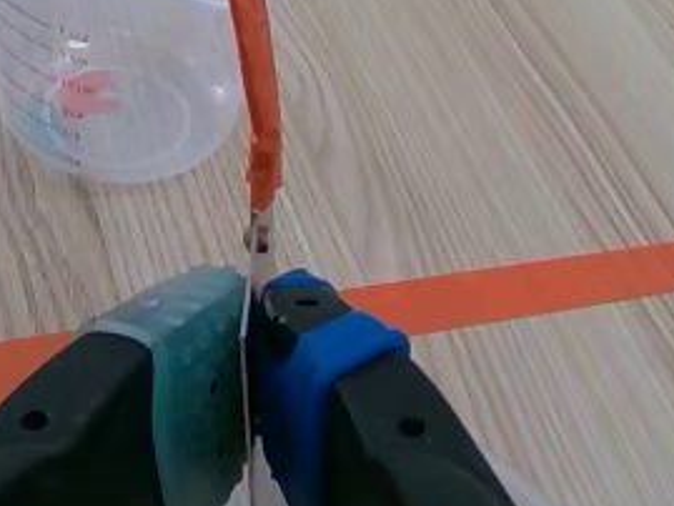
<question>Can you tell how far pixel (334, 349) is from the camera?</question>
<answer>Maybe 102 mm.</answer>
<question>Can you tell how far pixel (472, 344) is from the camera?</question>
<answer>Maybe 294 mm.</answer>
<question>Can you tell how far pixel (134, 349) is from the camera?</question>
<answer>Maybe 100 mm.</answer>
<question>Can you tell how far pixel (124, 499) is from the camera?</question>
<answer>Maybe 96 mm.</answer>
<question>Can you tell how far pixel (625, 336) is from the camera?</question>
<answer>Maybe 309 mm.</answer>
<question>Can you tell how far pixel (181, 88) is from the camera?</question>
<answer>Maybe 269 mm.</answer>
